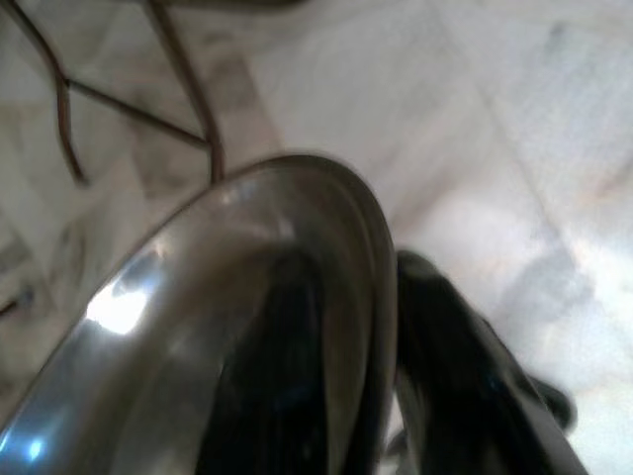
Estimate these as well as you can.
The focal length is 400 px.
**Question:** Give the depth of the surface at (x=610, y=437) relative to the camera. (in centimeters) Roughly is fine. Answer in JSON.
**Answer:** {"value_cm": 49}

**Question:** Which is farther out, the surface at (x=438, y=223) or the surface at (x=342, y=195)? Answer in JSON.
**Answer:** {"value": "surface at (x=438, y=223)"}

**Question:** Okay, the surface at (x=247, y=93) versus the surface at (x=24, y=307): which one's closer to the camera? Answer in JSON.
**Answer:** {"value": "surface at (x=247, y=93)"}

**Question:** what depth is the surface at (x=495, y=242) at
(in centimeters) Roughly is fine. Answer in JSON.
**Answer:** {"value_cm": 56}

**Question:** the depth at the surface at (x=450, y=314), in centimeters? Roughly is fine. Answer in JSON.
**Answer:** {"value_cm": 7}

